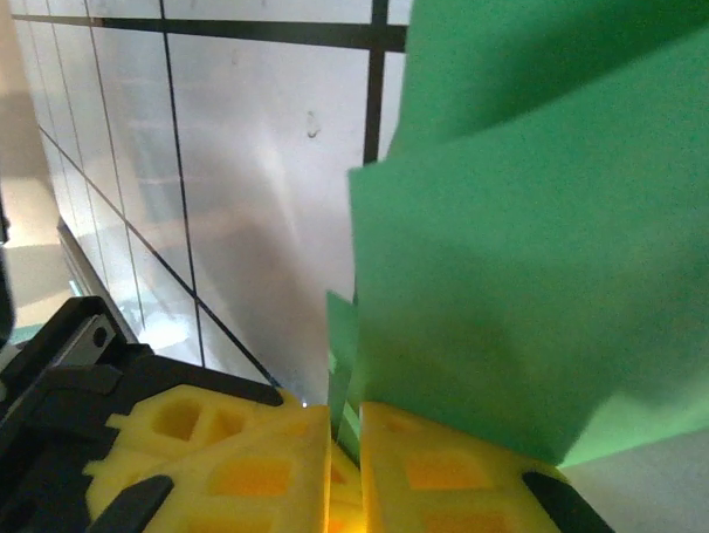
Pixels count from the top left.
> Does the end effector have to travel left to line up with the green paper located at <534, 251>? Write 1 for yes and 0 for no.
0
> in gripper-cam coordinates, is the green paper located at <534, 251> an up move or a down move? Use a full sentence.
In the gripper's camera frame, the direction toward the green paper located at <534, 251> is up.
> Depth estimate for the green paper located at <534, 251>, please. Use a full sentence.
The depth of the green paper located at <534, 251> is 2.2 inches.
